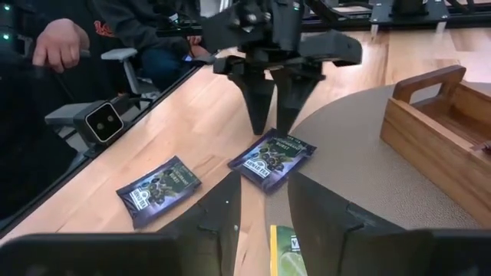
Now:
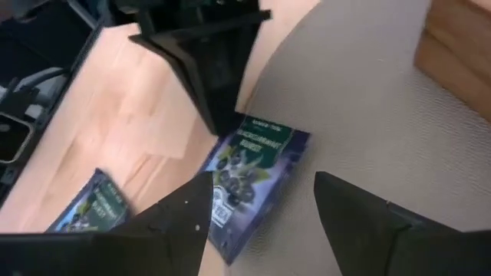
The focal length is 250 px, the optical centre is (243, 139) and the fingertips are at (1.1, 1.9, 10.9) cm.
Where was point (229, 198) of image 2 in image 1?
[268, 166]
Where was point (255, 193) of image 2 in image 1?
[284, 167]
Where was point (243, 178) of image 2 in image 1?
[277, 159]
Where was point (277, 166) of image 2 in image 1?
[296, 158]
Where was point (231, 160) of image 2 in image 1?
[270, 150]
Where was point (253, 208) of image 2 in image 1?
[282, 173]
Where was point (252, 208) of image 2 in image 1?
[281, 173]
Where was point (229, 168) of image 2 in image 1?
[269, 153]
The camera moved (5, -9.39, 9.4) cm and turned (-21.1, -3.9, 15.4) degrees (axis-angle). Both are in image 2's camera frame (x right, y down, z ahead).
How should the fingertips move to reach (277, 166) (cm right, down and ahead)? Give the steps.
Same point in image 1: (296, 158)
Lens distortion: small
With the camera's turn undone = (296, 158) rotated by (21.1, 3.9, -15.4) degrees = (308, 46)
Shift in y = 46 − 166 = -120 px
Pixels from centre = 46 − 139 = -93 px
Depth = (focal length × move down − pixels from centre × move ahead) / shift = (250 × (-9.39) − (-93) × 9.4) / (-120) = (-2347.5 − (-874.2)) / (-120) = -1473.3 / (-120) = 12.3 cm
Right of the camera = (x − centre x) × depth / focal length = (277 − 243) × 12.3 / 250 = 1.7 cm
Down from the camera = (y − centre y) × depth / focal length = (166 − 139) × 12.3 / 250 = 1.3 cm
Offset = (right, down, depth) − fingertips = (1.7, 1.3, 12.3) − (1.1, 1.9, 10.9) = (0.6, -0.6, 1.4) cm
Between the fingers? maybe
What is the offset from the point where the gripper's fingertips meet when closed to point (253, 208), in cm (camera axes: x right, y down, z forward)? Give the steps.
Same point in image 1: (282, 173)
Lens distortion: small
With the camera's turn undone = (282, 173) rotated by (21.1, 3.9, -15.4) degrees = (296, 66)
Shift in y = 66 − 208 = -142 px
Pixels from centre = 66 − 139 = -73 px
Depth = (focal length × move down − pixels from centre × move ahead) / shift = (250 × (-9.39) − (-73) × 9.4) / (-142) = (-2347.5 − (-686.2)) / (-142) = -1661.3 / (-142) = 11.7 cm
Right of the camera = (x − centre x) × depth / focal length = (253 − 243) × 11.7 / 250 = 0.5 cm
Down from the camera = (y − centre y) × depth / focal length = (208 − 139) × 11.7 / 250 = 3.2 cm
Offset = (right, down, depth) − fingertips = (0.5, 3.2, 11.7) − (1.1, 1.9, 10.9) = (-0.6, 1.3, 0.8) cm
Between the fingers? maybe
